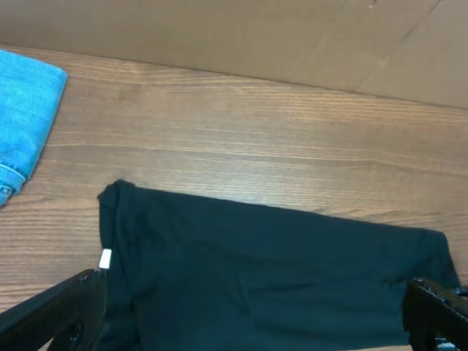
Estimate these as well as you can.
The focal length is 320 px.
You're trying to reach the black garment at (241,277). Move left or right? Hmm, left.
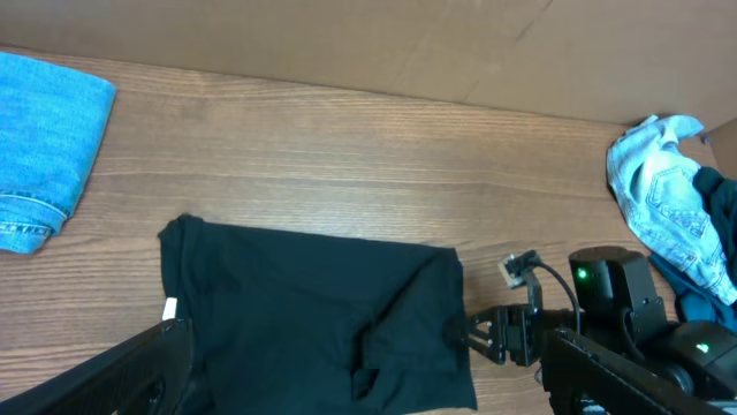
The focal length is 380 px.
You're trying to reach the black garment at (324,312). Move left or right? Hmm, left.
